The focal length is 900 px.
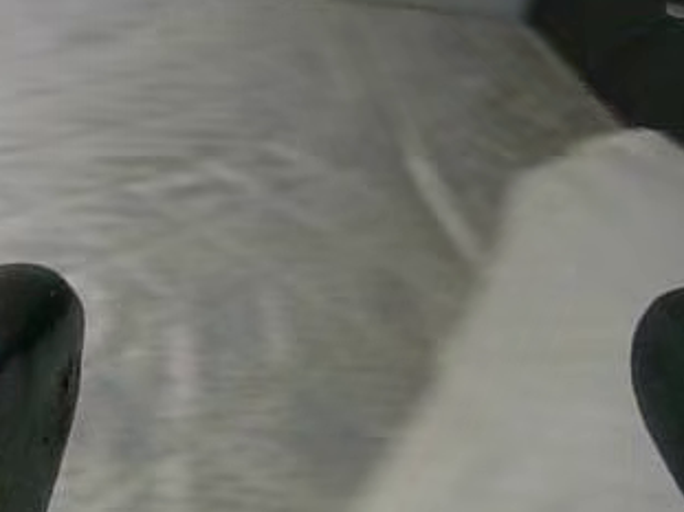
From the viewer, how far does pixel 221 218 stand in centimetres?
80.4

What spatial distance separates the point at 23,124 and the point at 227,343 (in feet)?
1.214

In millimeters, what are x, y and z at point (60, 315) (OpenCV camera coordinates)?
(-29, 6, 92)

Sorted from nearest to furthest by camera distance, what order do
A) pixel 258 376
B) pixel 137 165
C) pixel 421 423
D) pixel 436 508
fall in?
1. pixel 436 508
2. pixel 421 423
3. pixel 258 376
4. pixel 137 165

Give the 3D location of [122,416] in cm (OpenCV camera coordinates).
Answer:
(-14.3, 10.4, 57.5)

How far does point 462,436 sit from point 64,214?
438mm

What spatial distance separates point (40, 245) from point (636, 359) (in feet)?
2.180

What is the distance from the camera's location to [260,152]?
0.919 m

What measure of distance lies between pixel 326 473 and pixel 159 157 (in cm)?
41.8

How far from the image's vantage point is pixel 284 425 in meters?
0.601

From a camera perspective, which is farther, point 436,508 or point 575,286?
point 575,286

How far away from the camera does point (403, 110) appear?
1082 mm

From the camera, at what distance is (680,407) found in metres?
0.099

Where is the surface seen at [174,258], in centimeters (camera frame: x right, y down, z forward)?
(-13.9, 0.1, 73.7)

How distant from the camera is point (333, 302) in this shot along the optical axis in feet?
2.400

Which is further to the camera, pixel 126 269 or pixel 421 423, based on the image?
pixel 126 269

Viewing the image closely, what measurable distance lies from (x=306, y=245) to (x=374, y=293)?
83 mm

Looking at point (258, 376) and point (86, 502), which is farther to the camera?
point (258, 376)

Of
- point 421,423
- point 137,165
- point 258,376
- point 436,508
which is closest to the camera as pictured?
point 436,508

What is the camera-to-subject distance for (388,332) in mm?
713

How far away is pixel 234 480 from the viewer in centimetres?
55.0

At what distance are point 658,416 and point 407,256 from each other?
2.329ft

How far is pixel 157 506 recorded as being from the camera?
1.711ft
